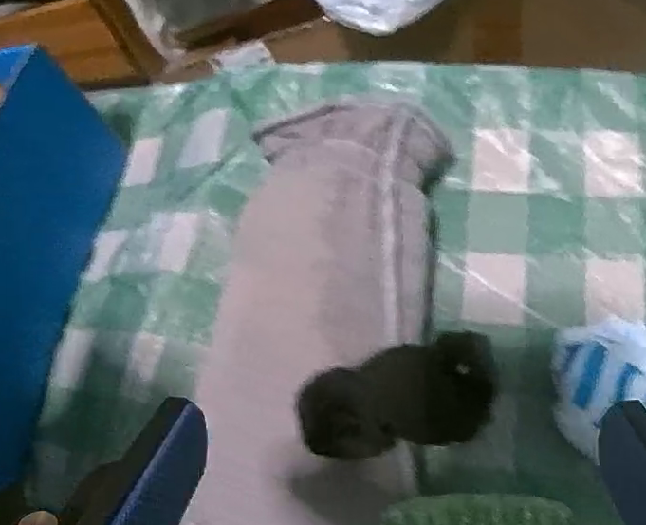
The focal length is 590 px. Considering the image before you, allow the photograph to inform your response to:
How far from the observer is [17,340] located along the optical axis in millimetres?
291

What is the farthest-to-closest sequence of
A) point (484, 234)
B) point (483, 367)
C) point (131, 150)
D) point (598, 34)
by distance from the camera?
point (598, 34), point (131, 150), point (484, 234), point (483, 367)

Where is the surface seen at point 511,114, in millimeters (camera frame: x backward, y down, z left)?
(-292, -79, -99)

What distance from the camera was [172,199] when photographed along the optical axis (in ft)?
1.059

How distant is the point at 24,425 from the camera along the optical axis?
0.977 feet

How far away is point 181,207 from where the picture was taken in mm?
318

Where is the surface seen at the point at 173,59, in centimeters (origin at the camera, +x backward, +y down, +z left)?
(-82.1, -29.9, 23.0)

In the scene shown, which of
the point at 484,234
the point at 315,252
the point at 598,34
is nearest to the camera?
the point at 315,252

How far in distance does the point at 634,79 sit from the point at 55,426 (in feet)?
1.222

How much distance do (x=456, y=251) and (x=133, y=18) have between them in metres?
0.784

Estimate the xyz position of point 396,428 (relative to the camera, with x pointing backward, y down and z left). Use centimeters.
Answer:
(-20.7, 6.1, -2.6)

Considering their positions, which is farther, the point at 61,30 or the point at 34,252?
the point at 61,30

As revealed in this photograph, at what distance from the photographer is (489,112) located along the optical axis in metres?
0.297

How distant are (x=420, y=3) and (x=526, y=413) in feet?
1.175

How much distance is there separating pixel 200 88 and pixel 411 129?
0.160 m

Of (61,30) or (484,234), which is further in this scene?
(61,30)

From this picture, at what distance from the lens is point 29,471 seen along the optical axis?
29.5 centimetres

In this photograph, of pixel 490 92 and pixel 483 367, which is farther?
pixel 490 92

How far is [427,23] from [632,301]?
1.227 feet

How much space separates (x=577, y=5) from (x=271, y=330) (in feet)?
1.417

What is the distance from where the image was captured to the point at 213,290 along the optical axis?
29.8 centimetres

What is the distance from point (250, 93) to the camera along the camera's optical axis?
1.115 feet

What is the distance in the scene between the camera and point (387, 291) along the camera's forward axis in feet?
0.804
